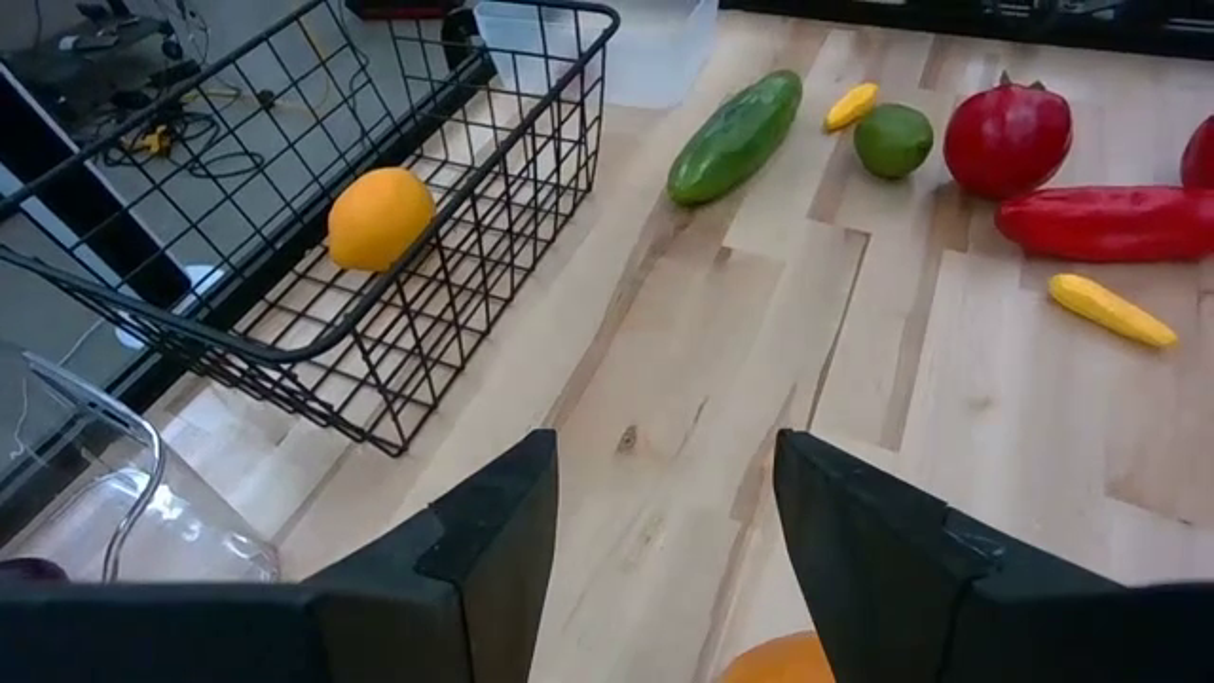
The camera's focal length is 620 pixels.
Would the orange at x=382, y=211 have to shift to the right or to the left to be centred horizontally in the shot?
right
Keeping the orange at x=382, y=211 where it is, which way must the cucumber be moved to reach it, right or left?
left
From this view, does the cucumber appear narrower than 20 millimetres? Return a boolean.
false
